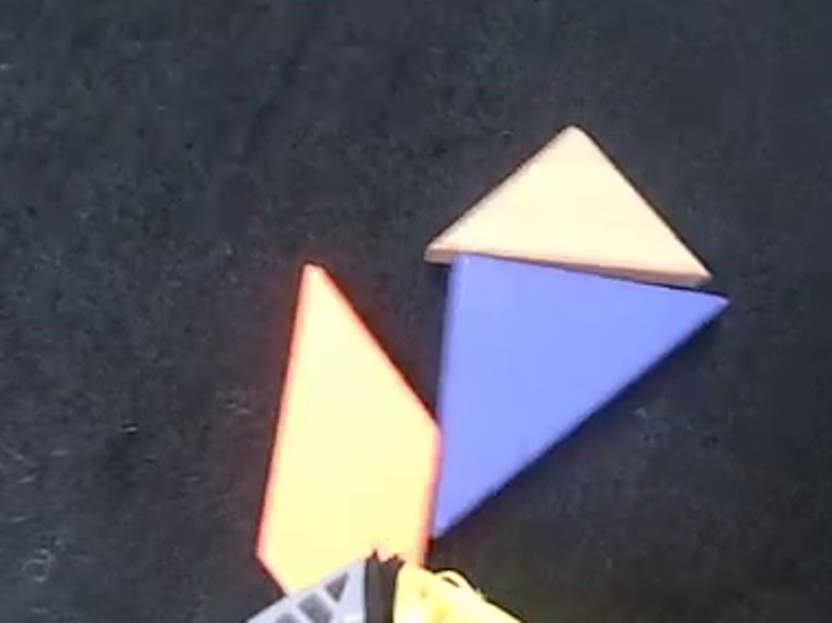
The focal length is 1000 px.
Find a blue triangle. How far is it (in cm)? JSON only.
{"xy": [536, 371], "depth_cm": 16.6}
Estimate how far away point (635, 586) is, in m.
0.170
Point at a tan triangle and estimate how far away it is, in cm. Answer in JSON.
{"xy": [569, 218], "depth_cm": 17.0}
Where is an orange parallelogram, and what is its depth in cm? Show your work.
Pixel: (345, 437)
Endpoints: (274, 425), (437, 451)
Size in the image = √((437 − 274)² + (451 − 425)²) = 165 px
True size ≈ 2.6 cm
Depth = focal length × true size ÷ size in the image = 1000 × 2.6 ÷ 165 = 15.8 cm
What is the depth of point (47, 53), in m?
0.168
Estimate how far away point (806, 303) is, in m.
0.182
